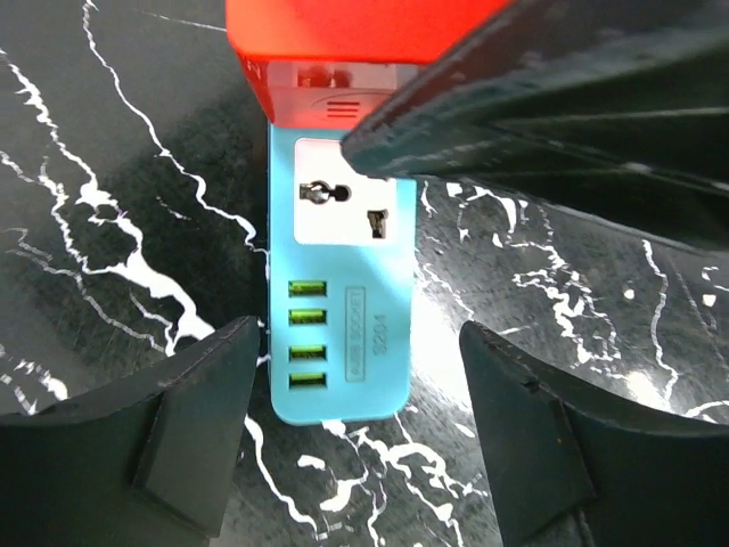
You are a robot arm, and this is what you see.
Laterally, the orange cube adapter located at 322,62 lies away from the gripper tips by 0.6 centimeters left.
